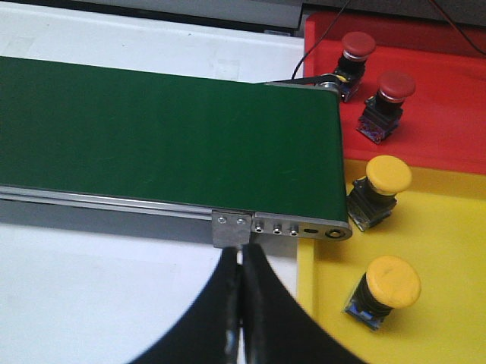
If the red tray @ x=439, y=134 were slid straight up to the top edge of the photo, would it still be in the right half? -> yes
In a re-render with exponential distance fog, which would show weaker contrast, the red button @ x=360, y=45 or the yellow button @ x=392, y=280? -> the red button
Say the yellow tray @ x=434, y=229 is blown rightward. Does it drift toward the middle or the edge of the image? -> the edge
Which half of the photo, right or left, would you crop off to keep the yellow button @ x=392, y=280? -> left
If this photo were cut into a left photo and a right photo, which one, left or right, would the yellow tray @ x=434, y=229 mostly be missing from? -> left
